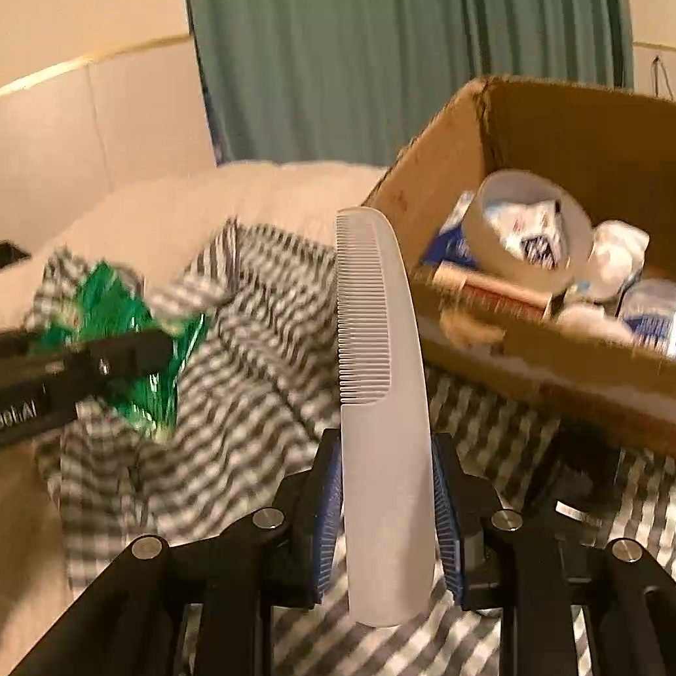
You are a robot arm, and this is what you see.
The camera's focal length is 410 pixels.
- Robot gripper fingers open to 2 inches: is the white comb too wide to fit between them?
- No
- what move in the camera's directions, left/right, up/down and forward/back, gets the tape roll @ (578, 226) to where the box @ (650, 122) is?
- Right 3.2 inches / up 3.8 inches / back 0.3 inches
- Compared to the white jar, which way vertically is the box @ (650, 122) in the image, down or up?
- Up
